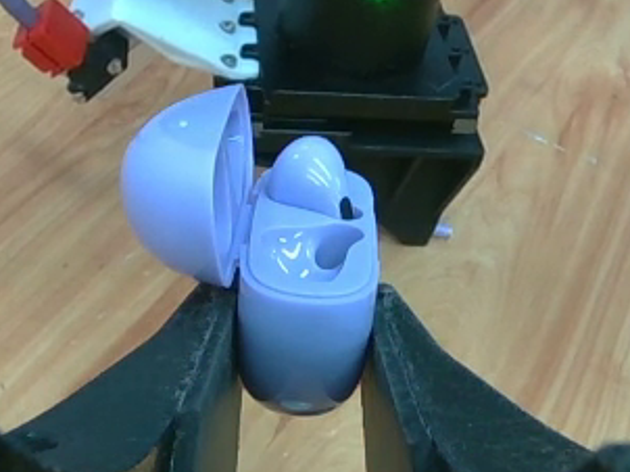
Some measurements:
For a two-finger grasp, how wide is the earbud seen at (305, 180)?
0.012 m
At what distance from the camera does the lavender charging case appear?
0.120 m
